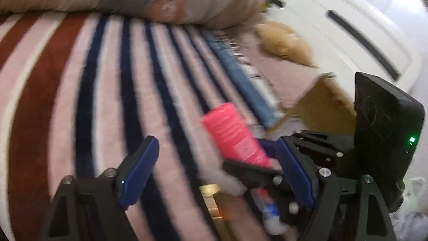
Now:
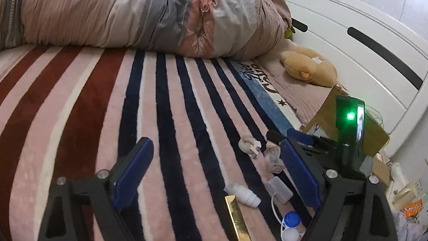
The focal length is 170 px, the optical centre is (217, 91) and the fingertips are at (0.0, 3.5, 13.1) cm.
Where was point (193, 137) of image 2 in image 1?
[162, 112]
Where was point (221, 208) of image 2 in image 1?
[201, 199]
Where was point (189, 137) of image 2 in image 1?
[158, 113]
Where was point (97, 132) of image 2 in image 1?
[50, 111]
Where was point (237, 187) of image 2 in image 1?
[215, 173]
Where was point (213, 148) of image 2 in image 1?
[186, 125]
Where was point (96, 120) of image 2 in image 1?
[49, 96]
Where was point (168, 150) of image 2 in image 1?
[134, 129]
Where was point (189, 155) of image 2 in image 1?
[159, 136]
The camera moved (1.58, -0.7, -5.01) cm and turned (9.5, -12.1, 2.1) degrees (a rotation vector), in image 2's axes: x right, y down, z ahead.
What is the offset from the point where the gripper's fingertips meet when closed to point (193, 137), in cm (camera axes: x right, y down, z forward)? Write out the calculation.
In image 1: (162, 112)
Lens distortion: small
With the camera's turn undone = (162, 112) rotated by (-9.5, 12.1, -2.1) degrees = (200, 141)
Shift in x = 200 - 193 = 7 px, too small to triangulate
Depth ~ 30.9 cm
Right of the camera ~ -4.6 cm
Down from the camera ~ 8.6 cm
Offset = (right, down, depth) - fingertips = (-4.6, 8.6, 30.9) - (0.0, 3.5, 13.1) = (-4.6, 5.1, 17.8) cm
Between the fingers? no
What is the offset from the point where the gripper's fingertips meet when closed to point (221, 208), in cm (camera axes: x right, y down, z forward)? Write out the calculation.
In image 1: (201, 199)
Lens distortion: too large to triangulate
Depth ~ 20.8 cm
Right of the camera ~ 0.6 cm
Down from the camera ~ 17.3 cm
Offset = (right, down, depth) - fingertips = (0.6, 17.3, 20.8) - (0.0, 3.5, 13.1) = (0.6, 13.8, 7.7) cm
Between the fingers? no
